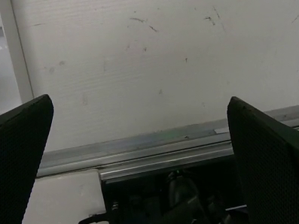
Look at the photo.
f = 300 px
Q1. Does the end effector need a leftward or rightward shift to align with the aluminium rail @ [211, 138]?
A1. Right

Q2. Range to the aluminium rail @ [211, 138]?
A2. Roughly 0.38 metres

